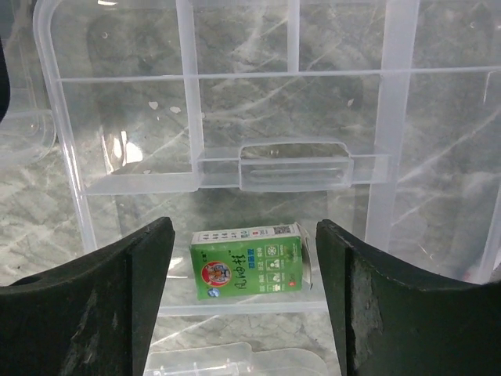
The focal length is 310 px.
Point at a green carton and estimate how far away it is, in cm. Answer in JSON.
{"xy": [256, 260], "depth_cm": 15.4}
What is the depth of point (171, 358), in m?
0.206
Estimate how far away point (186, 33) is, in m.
0.142
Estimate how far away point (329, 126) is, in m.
0.156
